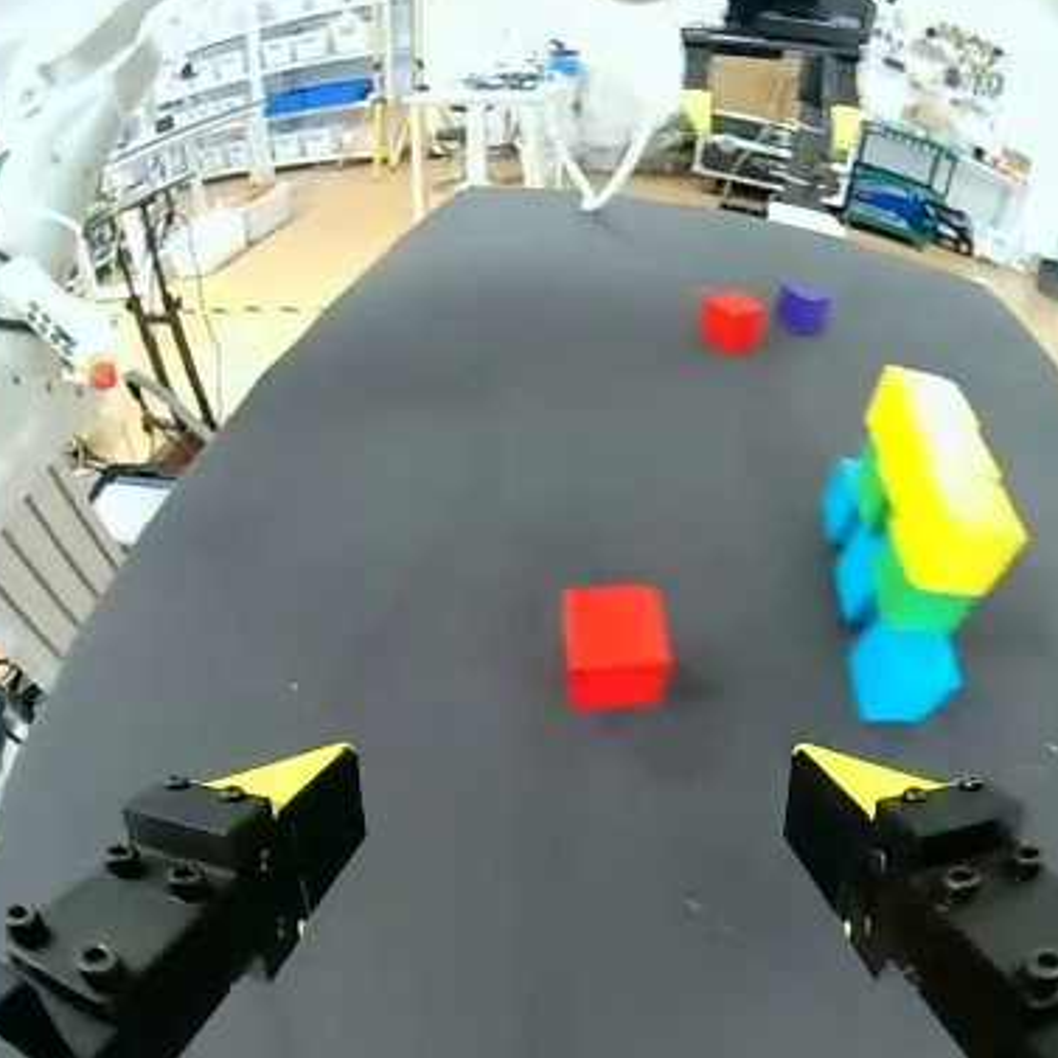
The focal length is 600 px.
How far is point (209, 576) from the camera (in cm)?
22.2
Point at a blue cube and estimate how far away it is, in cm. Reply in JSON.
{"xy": [905, 672], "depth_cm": 18.5}
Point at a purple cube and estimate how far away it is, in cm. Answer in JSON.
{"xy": [806, 307], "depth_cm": 38.9}
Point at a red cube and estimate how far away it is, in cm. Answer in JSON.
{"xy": [618, 652], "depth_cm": 18.3}
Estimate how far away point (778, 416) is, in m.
0.320
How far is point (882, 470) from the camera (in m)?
0.213
